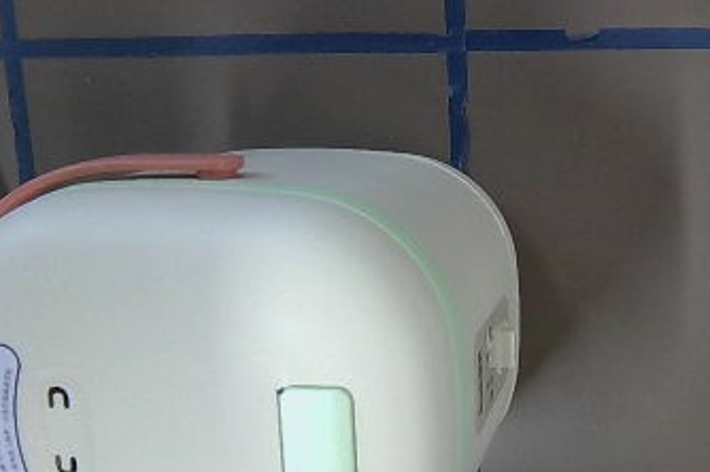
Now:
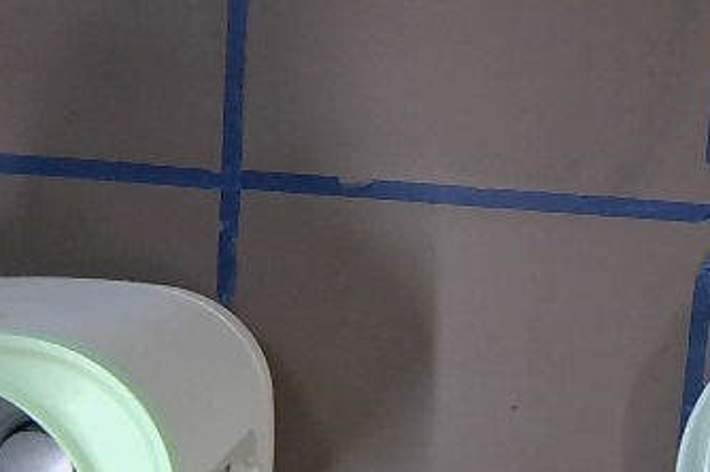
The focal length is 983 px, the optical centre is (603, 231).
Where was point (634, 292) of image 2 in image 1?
out of view
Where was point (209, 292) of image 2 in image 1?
[445, 159]
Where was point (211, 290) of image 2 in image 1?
[446, 156]
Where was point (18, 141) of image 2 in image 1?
[246, 21]
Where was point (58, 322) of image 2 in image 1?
[322, 181]
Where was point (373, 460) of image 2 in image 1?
[619, 323]
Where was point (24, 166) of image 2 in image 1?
[254, 47]
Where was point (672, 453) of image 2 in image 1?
out of view
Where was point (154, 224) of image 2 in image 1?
[384, 95]
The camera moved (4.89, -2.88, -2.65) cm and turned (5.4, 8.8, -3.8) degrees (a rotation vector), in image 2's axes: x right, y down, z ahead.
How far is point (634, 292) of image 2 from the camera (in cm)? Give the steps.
Same point in image 1: out of view, so can't triangulate
Depth by eye: about 51.6 cm
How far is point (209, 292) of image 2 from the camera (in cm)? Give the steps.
Same point in image 1: (445, 159)
Lens distortion: small
Without the rotation = (445, 159) rotated by (-5.4, -8.8, 3.8) degrees = (288, 235)
Disparity in x = 288 - 209 = 79 px
Pixels from centre = 288 - 603 = -315 px
Depth = (focal length * move right - pixels from centre * move ahead) / disparity = (983 * 4.89 - (-315) * (-2.65)) / 79 = (4806.87 - 834.75) / 79 = 3972.12 / 79 = 50.3 cm
